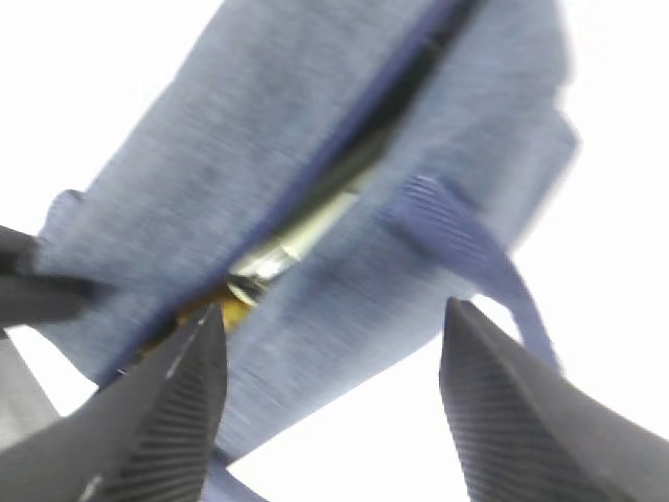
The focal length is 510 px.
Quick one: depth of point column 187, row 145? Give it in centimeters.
15.0 cm
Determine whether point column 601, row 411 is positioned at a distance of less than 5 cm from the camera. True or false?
false
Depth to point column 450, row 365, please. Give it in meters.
0.112 m
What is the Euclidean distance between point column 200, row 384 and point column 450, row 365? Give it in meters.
0.053 m
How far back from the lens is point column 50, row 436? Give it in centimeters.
7.0 cm
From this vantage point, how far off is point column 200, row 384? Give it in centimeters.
9.9 cm
